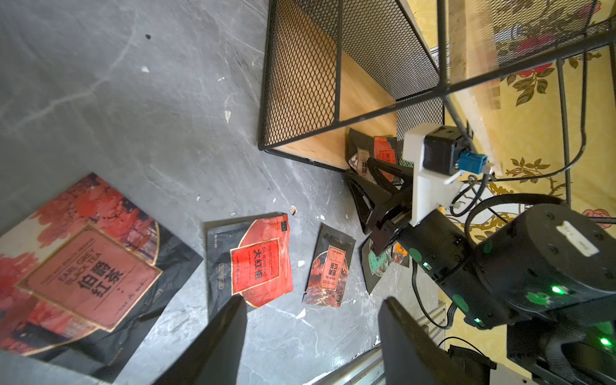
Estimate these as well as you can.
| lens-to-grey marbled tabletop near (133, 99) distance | 14.2 cm |
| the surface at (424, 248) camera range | 21.9 cm |
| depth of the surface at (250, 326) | 20.1 cm |
